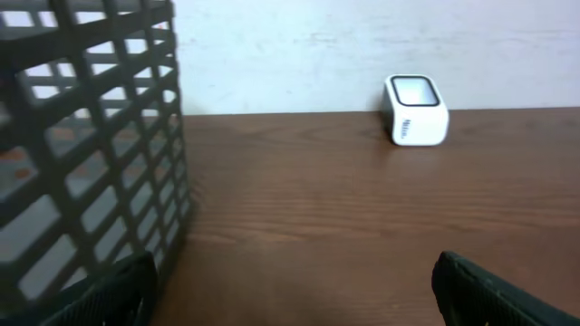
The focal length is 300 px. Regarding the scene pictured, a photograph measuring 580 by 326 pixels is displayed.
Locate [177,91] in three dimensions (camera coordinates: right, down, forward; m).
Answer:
(-0.100, -0.064, 0.256)

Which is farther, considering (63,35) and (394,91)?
(394,91)

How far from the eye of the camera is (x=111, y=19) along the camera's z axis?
0.156 m

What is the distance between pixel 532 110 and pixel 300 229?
0.605 meters

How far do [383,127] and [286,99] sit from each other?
7.76 inches

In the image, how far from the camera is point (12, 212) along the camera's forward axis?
0.107 meters

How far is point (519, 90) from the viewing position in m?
0.611

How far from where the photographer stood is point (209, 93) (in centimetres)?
58.2

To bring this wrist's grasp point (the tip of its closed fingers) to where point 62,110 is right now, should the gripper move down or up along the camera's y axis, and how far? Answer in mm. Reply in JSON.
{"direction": "up", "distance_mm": 57}

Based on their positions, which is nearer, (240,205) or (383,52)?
(240,205)

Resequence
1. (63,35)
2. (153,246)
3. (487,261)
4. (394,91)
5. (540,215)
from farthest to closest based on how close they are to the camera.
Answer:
(394,91)
(540,215)
(487,261)
(153,246)
(63,35)

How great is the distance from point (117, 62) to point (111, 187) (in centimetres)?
7.2

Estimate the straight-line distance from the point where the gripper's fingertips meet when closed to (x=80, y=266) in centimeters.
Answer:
11.8

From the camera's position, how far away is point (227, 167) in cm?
44.4

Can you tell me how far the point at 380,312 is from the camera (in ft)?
0.835

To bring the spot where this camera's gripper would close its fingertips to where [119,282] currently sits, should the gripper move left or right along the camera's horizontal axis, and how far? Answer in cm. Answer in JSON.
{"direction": "left", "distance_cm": 4.5}

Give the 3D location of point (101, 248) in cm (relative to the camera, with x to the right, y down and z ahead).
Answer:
(-10.5, 4.7, 16.2)

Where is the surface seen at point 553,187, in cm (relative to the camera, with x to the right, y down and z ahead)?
(35.6, 3.3, 39.6)

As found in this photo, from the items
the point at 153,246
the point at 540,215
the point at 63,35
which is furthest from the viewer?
the point at 540,215

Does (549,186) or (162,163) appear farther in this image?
(549,186)

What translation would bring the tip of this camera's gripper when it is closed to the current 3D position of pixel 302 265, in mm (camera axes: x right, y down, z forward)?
(11, 69, 200)

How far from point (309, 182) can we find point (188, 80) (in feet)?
1.083

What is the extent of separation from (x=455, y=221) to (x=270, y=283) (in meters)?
0.228

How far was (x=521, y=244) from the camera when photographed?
316 millimetres

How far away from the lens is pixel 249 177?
42.3cm

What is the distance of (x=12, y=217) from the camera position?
106 millimetres

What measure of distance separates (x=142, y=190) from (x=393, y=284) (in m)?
0.234
